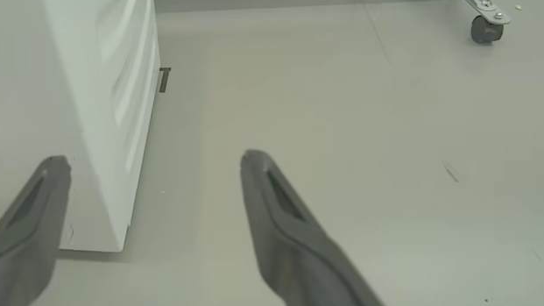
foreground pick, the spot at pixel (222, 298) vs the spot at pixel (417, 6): The spot at pixel (222, 298).
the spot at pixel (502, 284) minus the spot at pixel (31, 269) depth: 526mm.
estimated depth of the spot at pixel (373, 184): 684mm.
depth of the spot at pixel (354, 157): 718mm.
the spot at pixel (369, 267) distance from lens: 591mm.
